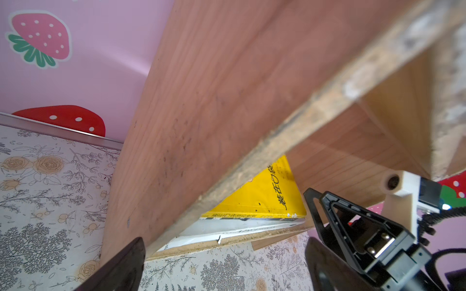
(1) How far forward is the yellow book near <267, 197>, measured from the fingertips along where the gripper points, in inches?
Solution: The yellow book near <267, 197>: 3.8 in.
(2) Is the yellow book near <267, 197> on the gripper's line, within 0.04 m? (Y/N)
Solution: N
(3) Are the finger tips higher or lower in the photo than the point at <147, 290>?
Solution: In the photo, the finger tips appear higher than the point at <147, 290>.
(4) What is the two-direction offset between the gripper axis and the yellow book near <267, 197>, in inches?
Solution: It's 2.1 in right and 2.0 in down.
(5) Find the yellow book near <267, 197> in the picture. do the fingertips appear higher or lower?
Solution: The fingertips are lower in the picture.
